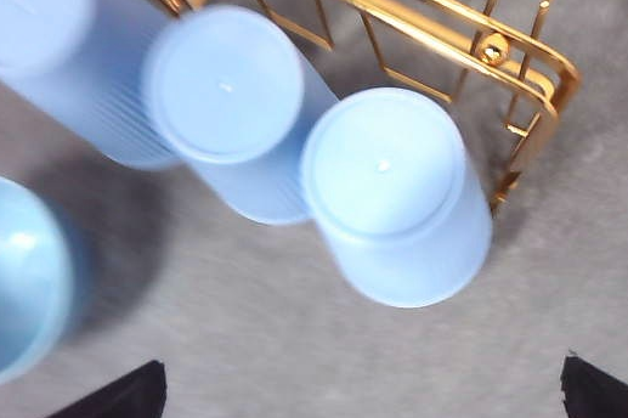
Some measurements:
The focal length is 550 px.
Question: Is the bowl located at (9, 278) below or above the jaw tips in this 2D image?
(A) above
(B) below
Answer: (A) above

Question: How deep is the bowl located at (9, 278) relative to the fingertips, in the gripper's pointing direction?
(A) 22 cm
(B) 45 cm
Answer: (A) 22 cm

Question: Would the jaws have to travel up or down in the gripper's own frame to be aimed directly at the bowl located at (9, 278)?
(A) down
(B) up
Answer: (A) down

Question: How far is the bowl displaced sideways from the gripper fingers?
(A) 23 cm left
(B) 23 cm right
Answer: (A) 23 cm left

